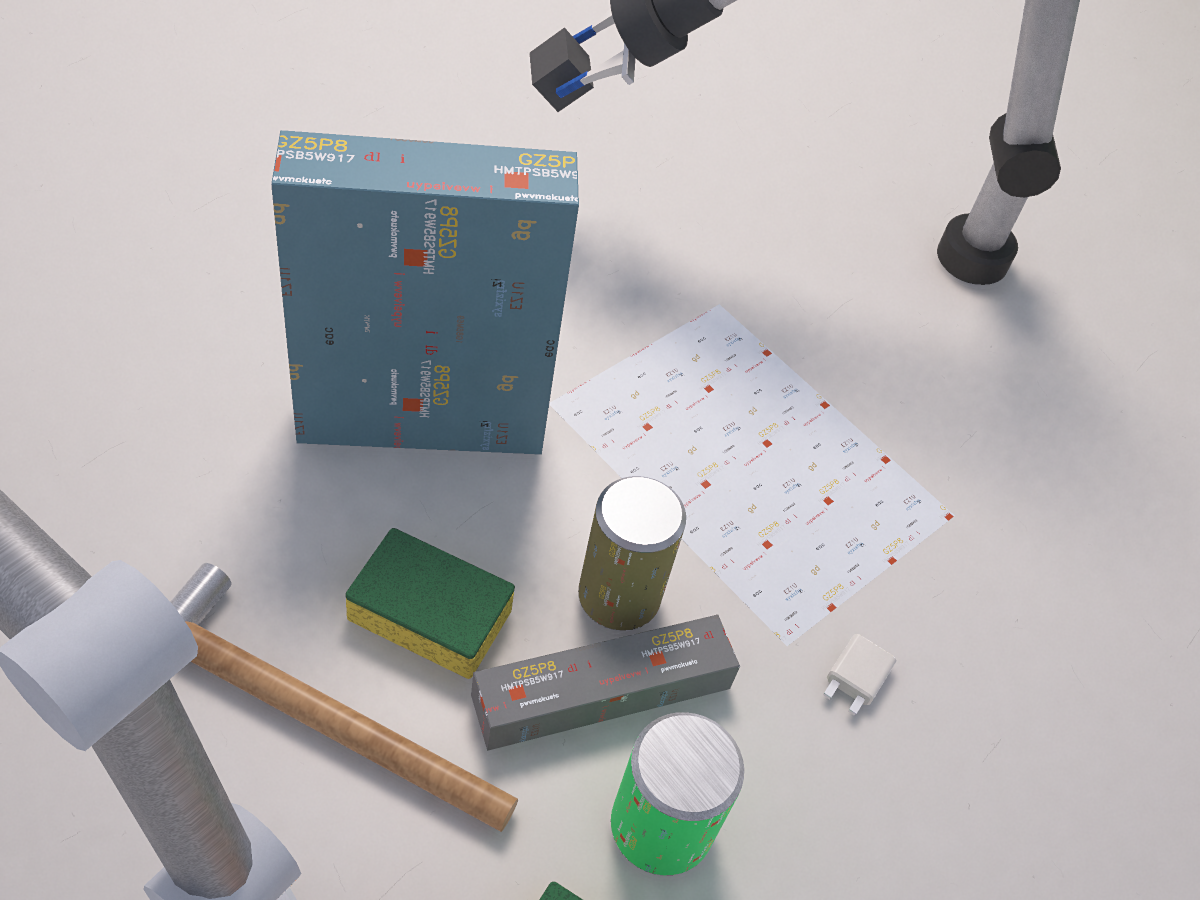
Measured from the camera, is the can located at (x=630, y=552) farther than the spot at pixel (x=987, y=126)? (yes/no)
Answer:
no
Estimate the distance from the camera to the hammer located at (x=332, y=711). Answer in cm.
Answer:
Depth: 92.9 cm.
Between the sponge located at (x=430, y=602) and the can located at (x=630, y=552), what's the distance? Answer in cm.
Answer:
The distance is about 15.9 cm.
